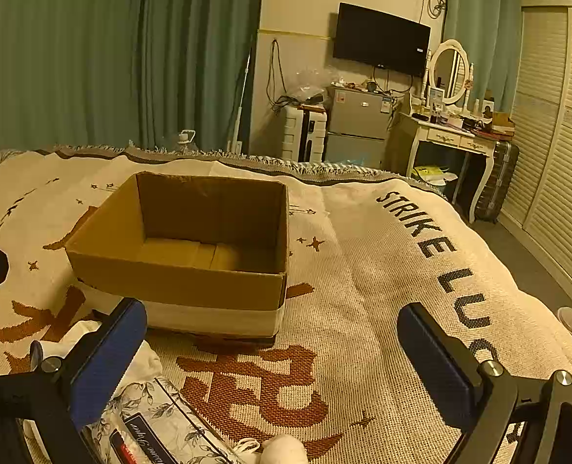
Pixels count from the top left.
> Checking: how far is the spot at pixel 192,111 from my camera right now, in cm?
Somewhere near 210.8 cm.
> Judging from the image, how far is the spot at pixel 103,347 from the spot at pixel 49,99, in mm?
It comes to 1548 mm.
